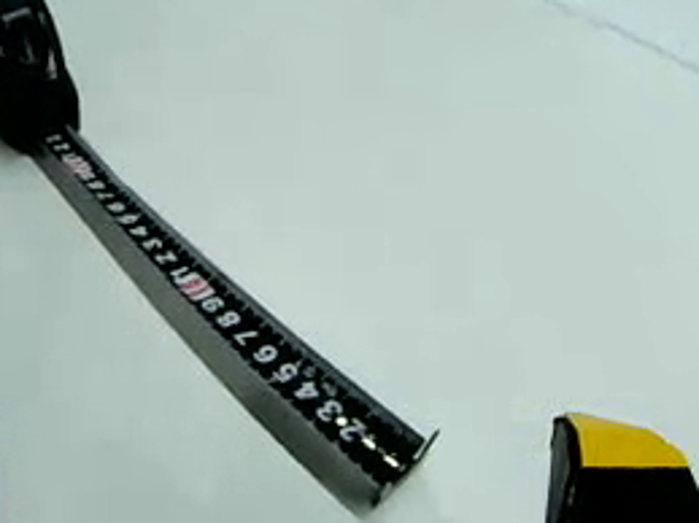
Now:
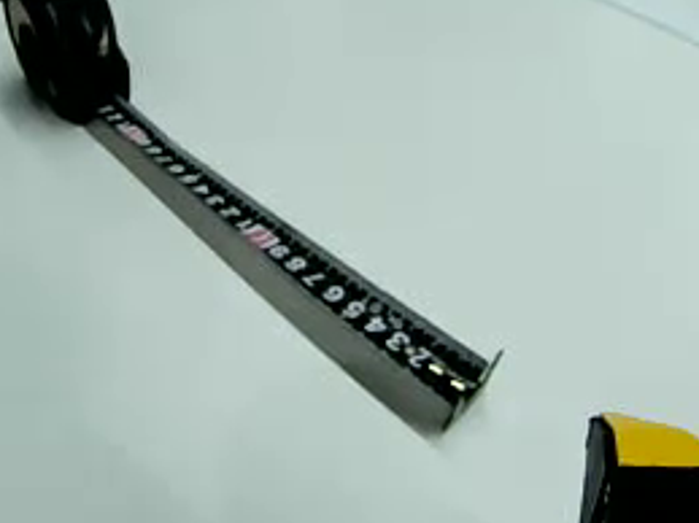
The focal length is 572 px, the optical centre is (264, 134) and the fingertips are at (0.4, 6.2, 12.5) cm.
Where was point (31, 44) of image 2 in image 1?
out of view
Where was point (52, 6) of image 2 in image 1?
out of view
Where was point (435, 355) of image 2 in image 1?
[368, 428]
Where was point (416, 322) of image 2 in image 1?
[351, 390]
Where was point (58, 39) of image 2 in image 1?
[2, 65]
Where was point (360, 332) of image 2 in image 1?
[288, 400]
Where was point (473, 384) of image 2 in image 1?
[406, 462]
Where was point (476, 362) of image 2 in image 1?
[411, 438]
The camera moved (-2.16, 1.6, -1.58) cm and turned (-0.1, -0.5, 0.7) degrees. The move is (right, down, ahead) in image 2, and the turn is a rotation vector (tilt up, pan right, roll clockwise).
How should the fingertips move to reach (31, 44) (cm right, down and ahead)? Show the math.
Same point in image 1: out of view, so can't triangulate
Estimated depth ≈ 30.8 cm
Right of the camera ≈ -13.5 cm
Down from the camera ≈ -5.2 cm
Offset = (right, down, depth) − fingertips = (-13.5, -5.2, 30.8) − (0.4, 6.2, 12.5) = (-13.9, -11.4, 18.3) cm
Between the fingers? no
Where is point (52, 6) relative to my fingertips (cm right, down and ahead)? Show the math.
Same point in image 1: out of view, so can't triangulate
Estimated depth ≈ 28.8 cm
Right of the camera ≈ -11.4 cm
Down from the camera ≈ -6.9 cm
Offset = (right, down, depth) − fingertips = (-11.4, -6.9, 28.8) − (0.4, 6.2, 12.5) = (-11.8, -13.1, 16.3) cm
Between the fingers? no
